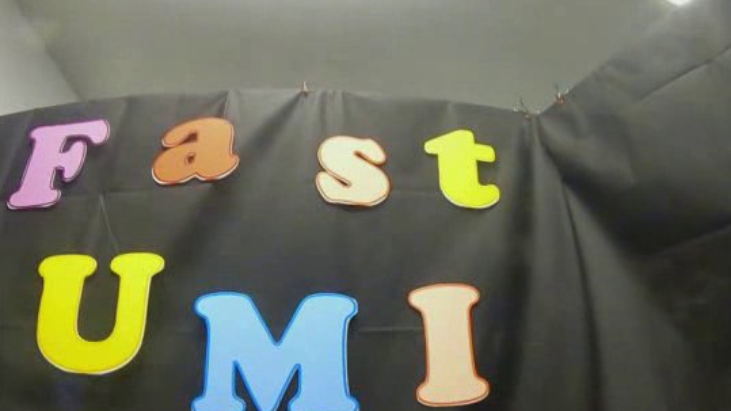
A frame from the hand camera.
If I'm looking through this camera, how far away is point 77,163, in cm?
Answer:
Estimated at 106.0 cm.
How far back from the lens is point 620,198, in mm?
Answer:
Estimated at 933 mm.
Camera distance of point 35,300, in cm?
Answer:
It's roughly 82.1 cm from the lens.
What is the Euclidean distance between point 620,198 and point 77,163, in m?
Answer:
Somewhere around 1.422 m.
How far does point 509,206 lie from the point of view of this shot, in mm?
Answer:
Close to 1162 mm.
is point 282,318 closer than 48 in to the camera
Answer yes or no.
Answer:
Yes.
